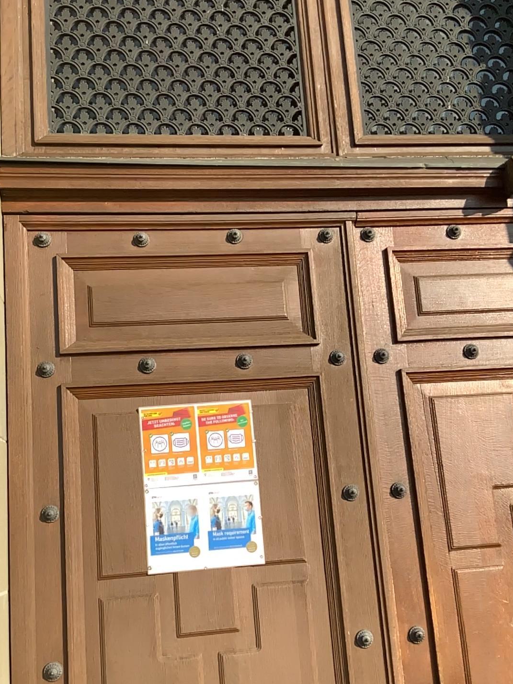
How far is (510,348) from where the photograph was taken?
3100 mm

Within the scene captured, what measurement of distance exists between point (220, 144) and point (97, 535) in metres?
1.56

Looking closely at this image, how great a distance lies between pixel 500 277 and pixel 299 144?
3.22 feet

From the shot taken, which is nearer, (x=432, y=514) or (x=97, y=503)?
(x=97, y=503)

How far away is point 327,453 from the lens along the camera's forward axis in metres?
2.86

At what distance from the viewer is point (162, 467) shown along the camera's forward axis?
2.76 meters

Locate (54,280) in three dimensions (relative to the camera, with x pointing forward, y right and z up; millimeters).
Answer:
(2849, -754, 228)

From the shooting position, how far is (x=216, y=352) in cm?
288

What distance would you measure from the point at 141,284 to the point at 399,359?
105 centimetres

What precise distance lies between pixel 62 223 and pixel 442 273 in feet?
4.96

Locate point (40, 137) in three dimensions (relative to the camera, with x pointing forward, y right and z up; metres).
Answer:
(2.92, -0.82, 0.78)

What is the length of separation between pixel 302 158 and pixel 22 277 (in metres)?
1.18

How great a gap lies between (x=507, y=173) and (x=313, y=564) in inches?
68.9

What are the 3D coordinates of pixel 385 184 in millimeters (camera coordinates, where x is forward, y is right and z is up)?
(3088, 514, 630)

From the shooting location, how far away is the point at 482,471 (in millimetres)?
2955

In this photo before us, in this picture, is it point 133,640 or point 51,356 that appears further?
point 51,356

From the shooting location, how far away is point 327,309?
298cm

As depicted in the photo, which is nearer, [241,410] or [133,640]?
[133,640]

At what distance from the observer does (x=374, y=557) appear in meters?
2.80

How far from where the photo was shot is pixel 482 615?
282cm

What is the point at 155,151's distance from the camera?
295 centimetres
